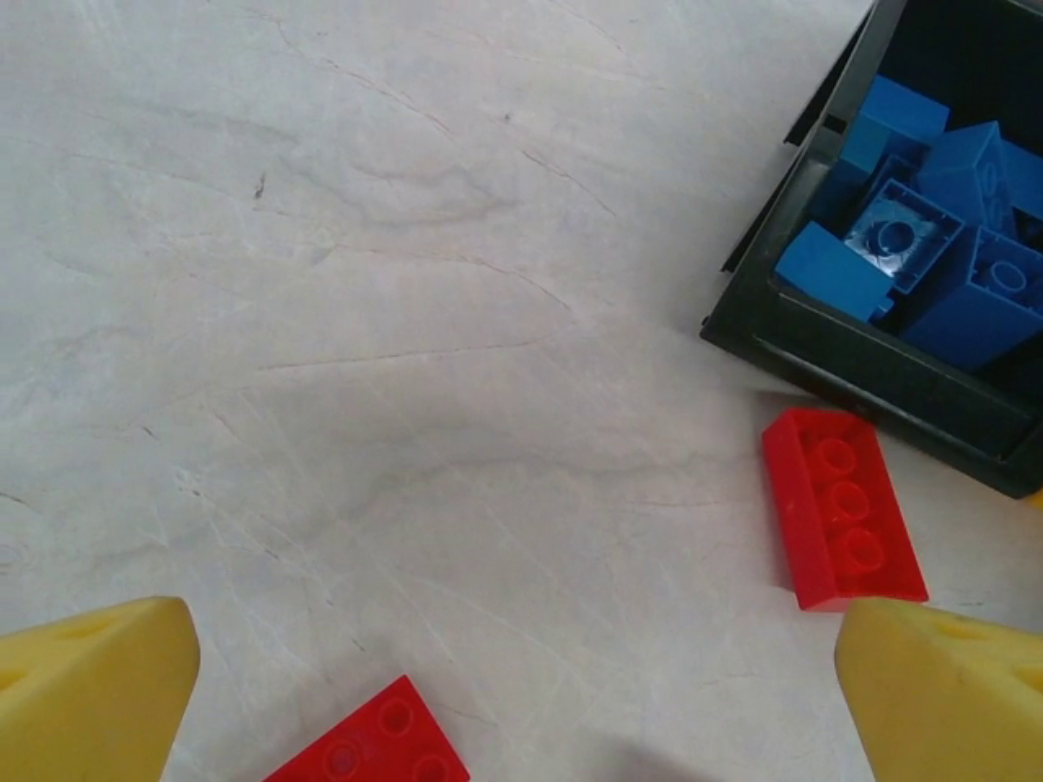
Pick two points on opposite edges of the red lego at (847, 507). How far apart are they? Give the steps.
Real span: about 3.8 cm
Endpoints: (777, 529), (893, 494)
Apparent span = sqrt((893 - 777)^2 + (529 - 494)^2) = 121 px
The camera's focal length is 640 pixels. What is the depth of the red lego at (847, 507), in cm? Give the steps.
Distance from the camera = focal length * real span / apparent span = 640 * 3.8 / 121 = 20.1 cm
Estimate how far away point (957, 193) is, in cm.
23.8
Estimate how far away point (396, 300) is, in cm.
24.4
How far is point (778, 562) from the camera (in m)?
0.218
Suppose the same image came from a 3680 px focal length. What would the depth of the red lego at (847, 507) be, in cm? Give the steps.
Distance from the camera = focal length * real span / apparent span = 3680 * 3.8 / 121 = 115.6 cm
